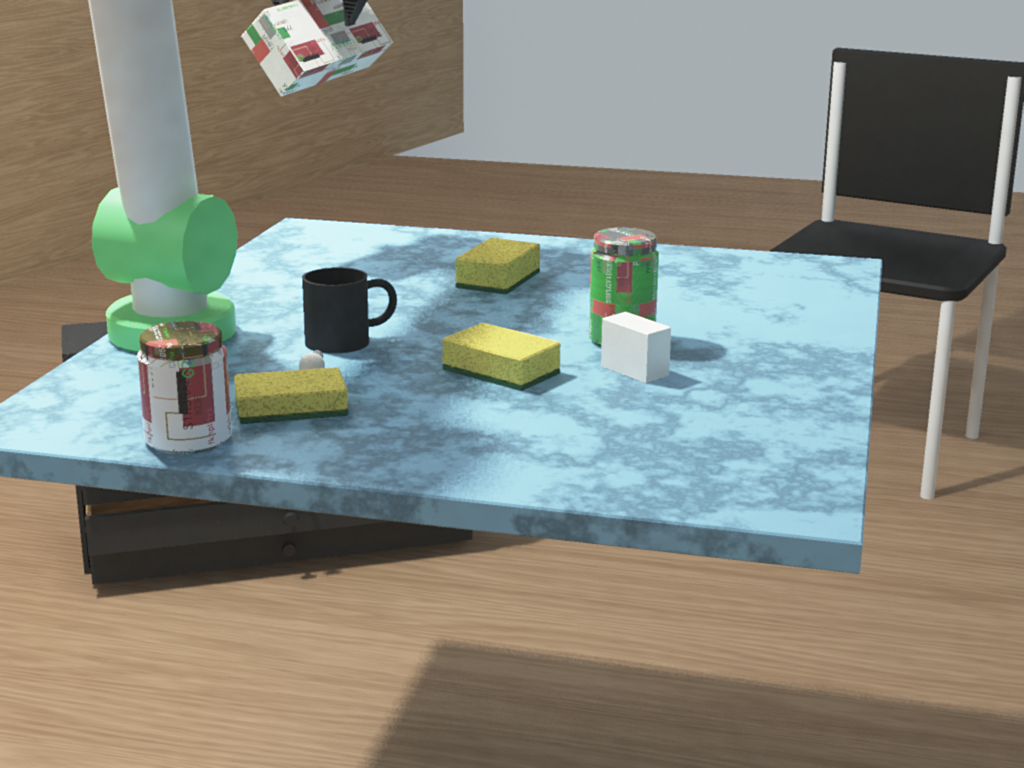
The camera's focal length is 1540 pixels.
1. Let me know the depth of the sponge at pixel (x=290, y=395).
Somewhere near 1.52 meters.
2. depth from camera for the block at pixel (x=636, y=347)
1.63 meters, roughly.
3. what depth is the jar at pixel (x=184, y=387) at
1.42 meters from the camera.
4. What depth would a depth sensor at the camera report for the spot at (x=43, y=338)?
Maybe 4.14 meters.
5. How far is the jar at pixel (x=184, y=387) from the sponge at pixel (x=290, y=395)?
It's about 0.13 meters.
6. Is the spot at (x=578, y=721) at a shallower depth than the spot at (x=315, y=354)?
no
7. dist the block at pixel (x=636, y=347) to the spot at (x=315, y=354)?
Around 0.34 meters.
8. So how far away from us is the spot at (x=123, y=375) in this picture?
About 1.64 meters.
